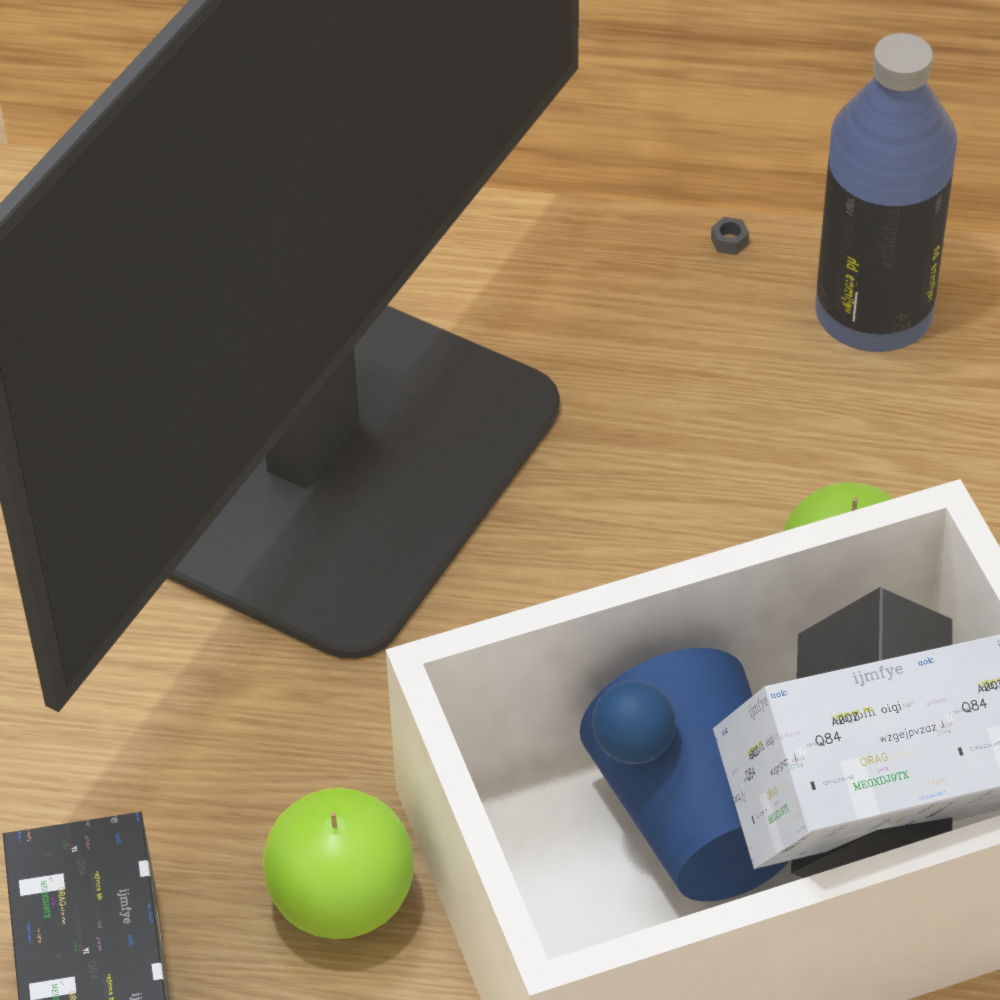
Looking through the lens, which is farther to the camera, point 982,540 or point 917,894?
point 982,540

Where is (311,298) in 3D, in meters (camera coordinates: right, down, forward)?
(-0.095, -0.101, 1.607)

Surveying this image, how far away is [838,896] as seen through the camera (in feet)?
4.70

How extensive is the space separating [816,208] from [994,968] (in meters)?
0.62

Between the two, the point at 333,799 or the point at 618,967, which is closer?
the point at 618,967

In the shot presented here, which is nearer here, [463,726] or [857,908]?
[857,908]

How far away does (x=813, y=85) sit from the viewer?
6.302ft

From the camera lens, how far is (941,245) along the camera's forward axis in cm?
175.4

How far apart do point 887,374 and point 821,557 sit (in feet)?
0.81

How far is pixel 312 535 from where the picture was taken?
170.5 cm

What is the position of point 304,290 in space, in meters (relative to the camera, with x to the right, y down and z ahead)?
(-0.098, -0.105, 1.595)

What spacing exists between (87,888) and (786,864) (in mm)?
336

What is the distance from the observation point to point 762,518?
5.643 ft

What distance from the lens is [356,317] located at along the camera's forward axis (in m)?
1.67

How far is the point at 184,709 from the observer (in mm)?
1647

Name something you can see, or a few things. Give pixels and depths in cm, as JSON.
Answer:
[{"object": "monitor", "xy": [250, 317], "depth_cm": 155.2}, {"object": "bottle", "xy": [886, 204], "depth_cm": 170.1}]

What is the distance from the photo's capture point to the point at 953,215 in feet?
6.53

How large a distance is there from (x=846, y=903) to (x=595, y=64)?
0.67 metres
